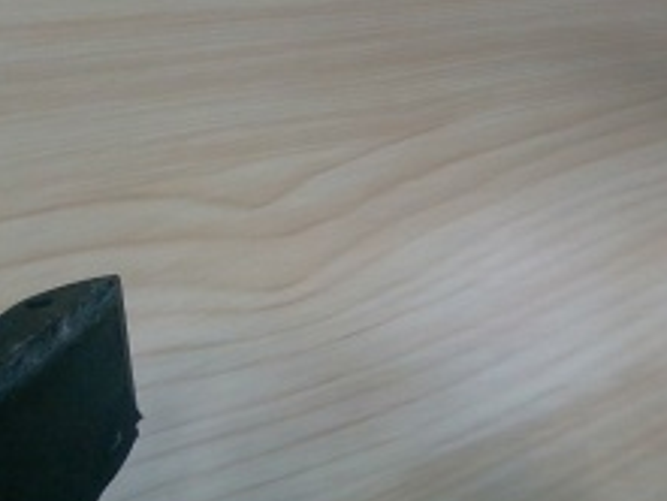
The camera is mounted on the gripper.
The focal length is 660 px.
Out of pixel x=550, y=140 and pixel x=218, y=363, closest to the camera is pixel x=218, y=363.
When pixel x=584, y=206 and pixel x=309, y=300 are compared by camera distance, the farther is pixel x=584, y=206.
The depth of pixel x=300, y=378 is 13.3 cm.
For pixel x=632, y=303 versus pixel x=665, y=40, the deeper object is pixel x=665, y=40.
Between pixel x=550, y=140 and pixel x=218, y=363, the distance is 11.6 cm.
